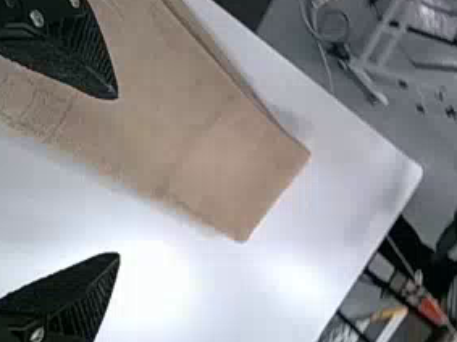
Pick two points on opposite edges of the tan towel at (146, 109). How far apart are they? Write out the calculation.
True size ≈ 18.0 cm
Endpoints: (99, 171), (206, 34)
Size in pixels = √((206 - 99)² + (171 - 34)²) = 174 px
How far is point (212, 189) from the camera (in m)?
0.463
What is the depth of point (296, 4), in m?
1.444
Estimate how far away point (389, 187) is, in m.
0.832
